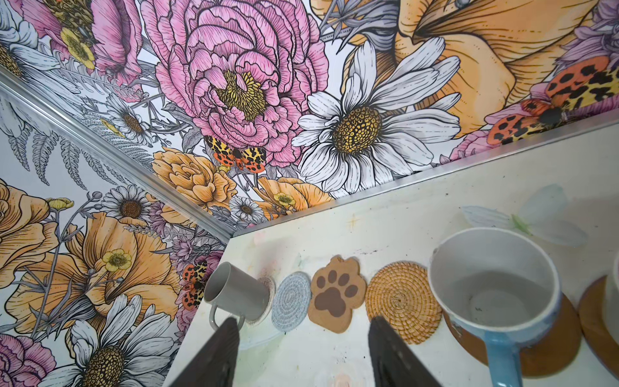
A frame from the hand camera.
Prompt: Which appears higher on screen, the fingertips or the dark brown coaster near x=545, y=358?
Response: the fingertips

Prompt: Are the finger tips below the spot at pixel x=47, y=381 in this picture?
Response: no

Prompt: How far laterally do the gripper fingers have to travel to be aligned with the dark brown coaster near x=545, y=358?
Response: 22.5 cm to the right

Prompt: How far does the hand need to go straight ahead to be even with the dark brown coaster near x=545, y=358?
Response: 5.5 cm

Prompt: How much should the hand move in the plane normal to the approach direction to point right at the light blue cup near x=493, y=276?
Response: 20.2 cm to the right, 7.7 cm down

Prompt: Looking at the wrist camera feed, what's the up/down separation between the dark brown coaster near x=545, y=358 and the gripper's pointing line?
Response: 11.9 cm down

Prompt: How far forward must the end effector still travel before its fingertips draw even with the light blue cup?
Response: 10.8 cm

